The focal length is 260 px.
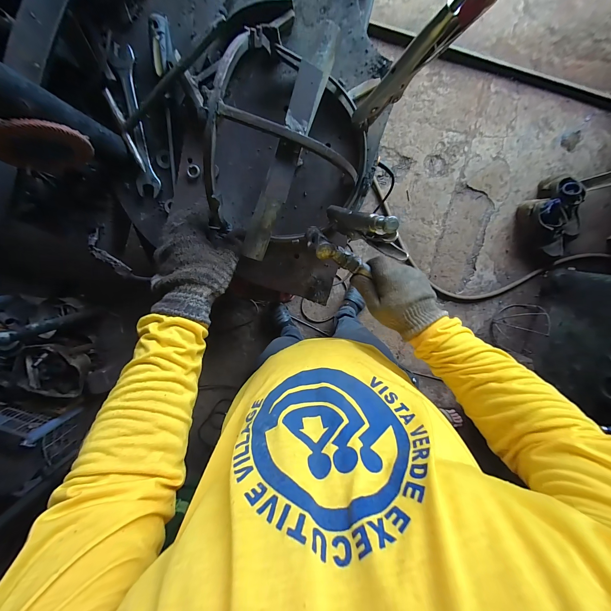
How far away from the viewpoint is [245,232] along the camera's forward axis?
0.362 metres

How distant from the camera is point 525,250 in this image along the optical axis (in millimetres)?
1162

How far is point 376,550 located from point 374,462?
2.42 inches

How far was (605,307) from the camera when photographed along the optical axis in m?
1.019

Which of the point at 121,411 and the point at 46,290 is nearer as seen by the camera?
the point at 121,411

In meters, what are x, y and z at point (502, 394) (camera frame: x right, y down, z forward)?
(0.230, 0.104, 0.305)

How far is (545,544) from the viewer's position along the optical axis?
14.3 centimetres

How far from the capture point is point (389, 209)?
1171 millimetres

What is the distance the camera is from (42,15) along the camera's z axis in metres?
0.340

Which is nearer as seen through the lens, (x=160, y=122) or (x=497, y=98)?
(x=160, y=122)

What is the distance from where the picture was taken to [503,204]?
3.811 ft

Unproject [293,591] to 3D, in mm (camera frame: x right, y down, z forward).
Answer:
(-6, 146, 134)

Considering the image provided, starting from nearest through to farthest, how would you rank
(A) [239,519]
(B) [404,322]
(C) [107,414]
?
(A) [239,519] → (C) [107,414] → (B) [404,322]

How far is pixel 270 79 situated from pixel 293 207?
17.7 centimetres

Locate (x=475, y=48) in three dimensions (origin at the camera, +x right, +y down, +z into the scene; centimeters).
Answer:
(68.4, -103.4, 105.4)

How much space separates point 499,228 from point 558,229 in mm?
203

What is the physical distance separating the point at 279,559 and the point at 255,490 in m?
0.045

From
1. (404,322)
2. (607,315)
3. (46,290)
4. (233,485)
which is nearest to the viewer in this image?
(233,485)

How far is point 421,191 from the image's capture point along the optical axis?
3.805ft

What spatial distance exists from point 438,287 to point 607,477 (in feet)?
3.705

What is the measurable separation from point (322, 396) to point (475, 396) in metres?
0.206

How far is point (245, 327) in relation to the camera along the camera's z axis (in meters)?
1.292

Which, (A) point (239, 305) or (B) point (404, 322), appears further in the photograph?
(A) point (239, 305)
